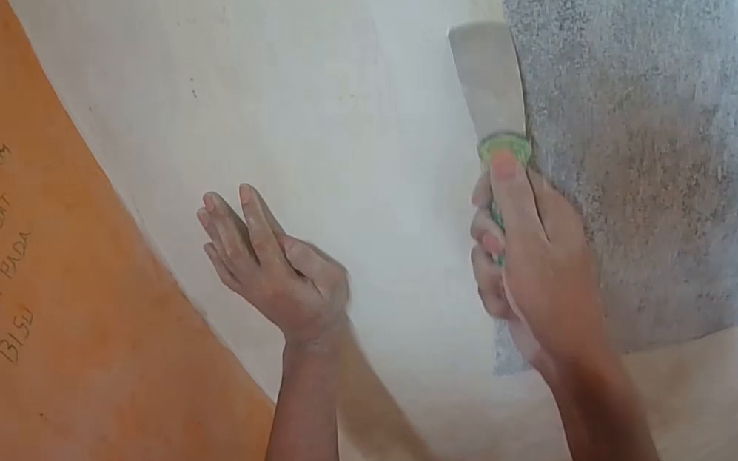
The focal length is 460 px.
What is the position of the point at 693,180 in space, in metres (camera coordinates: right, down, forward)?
(0.291, -0.055, 0.333)

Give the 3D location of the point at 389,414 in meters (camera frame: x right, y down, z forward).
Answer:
(0.029, 0.253, 0.595)

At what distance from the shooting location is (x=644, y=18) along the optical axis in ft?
0.833

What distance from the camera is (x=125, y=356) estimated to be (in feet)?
1.056

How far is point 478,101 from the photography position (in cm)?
27.5

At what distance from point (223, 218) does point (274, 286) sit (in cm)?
7.2

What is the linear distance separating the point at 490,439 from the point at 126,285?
58.8 centimetres

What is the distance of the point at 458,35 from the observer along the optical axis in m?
0.275

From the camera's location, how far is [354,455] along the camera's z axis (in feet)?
2.261

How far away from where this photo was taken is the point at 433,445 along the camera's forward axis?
2.169 feet

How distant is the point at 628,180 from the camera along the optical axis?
34.1 cm

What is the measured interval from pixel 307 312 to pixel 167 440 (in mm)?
176

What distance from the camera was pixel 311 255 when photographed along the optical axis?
386mm

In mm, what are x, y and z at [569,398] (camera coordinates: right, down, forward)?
(119, 96, 236)

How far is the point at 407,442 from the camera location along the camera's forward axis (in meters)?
0.660

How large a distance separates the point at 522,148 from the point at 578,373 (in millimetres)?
136
